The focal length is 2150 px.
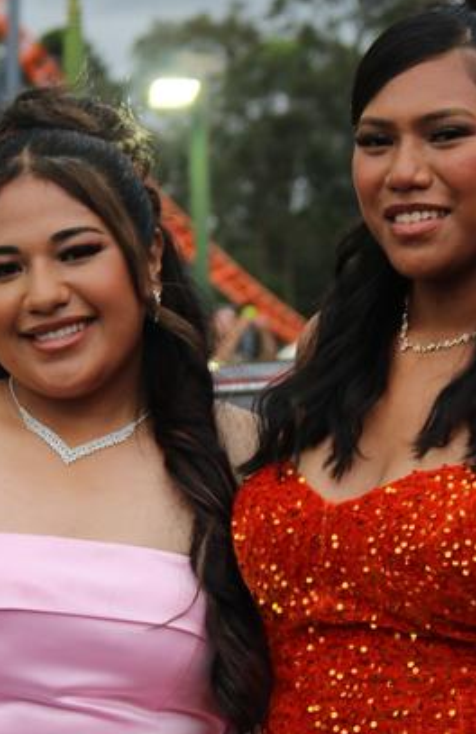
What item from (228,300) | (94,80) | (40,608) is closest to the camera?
(40,608)

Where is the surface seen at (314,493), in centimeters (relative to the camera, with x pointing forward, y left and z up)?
(239, -9, -14)

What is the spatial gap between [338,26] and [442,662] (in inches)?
2502

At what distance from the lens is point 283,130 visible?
63.9 m

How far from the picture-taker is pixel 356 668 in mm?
2287

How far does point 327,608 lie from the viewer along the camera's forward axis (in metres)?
2.31

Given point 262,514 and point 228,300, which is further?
point 228,300

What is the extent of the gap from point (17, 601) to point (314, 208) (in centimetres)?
6215

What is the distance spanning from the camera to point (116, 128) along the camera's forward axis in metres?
2.70

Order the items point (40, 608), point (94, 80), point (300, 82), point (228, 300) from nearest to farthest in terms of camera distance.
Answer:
point (40, 608)
point (94, 80)
point (228, 300)
point (300, 82)

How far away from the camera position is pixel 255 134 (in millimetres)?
64582

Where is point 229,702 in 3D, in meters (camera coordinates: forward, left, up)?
(2.43, 0.01, -0.38)

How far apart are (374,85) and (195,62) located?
17250 mm

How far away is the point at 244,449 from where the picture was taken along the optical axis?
8.81ft

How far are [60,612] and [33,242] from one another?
0.45 metres

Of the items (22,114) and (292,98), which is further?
(292,98)

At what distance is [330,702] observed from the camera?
2289 millimetres

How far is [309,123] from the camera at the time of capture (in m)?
63.4

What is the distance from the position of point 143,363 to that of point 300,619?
0.50 metres

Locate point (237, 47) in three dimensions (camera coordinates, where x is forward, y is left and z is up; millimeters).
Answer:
(67209, 25, 9875)

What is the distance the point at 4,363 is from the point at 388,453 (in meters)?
0.50

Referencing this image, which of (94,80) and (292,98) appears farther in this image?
(292,98)

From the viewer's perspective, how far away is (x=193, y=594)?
2.46m
